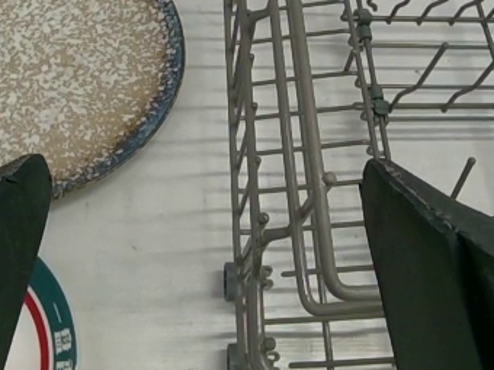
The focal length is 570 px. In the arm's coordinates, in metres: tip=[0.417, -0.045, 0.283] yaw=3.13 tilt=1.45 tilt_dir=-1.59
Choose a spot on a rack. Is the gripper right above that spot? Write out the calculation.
Rack: pixel (442, 19)
Where the gripper would land: (178, 347)
Offset right in the picture ≈ 0.223 m
Offset up in the picture ≈ 0.275 m
Picture right, in the arm's axes = (cos(yaw), sin(yaw)) = (cos(3.13), sin(3.13)) = (-1.000, 0.012)
Picture up, in the arm's axes = (-sin(yaw), cos(yaw)) = (-0.012, -1.000)
Move = offset right × picture right + offset up × picture up = 0.223 × (-1.000, 0.012) + 0.275 × (-0.012, -1.000) = (-0.226, -0.272) m
Target = tip + move = (0.417, -0.045) + (-0.226, -0.272) = (0.191, -0.317) m
Length of the move = √((-0.226)² + (-0.272)²) = 0.354 m
Lined up (within 0.02 m)? 0.354 ≥ 0.02, so no
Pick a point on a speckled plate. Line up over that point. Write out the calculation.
Speckled plate: pixel (22, 41)
Where the gripper would land: (178, 347)
Offset right in the picture ≈ -0.143 m
Offset up in the picture ≈ 0.234 m
Picture right, in the arm's axes = (cos(yaw), sin(yaw)) = (cos(3.13), sin(3.13)) = (-1.000, 0.012)
Picture up, in the arm's axes = (-sin(yaw), cos(yaw)) = (-0.012, -1.000)
Move = offset right × picture right + offset up × picture up = -0.143 × (-1.000, 0.012) + 0.234 × (-0.012, -1.000) = (0.140, -0.236) m
Target = tip + move = (0.417, -0.045) + (0.140, -0.236) = (0.557, -0.281) m
Length of the move = √(0.140² + (-0.236)²) = 0.274 m
Already lined up (within 0.02 m)? 0.274 ≥ 0.02, so no
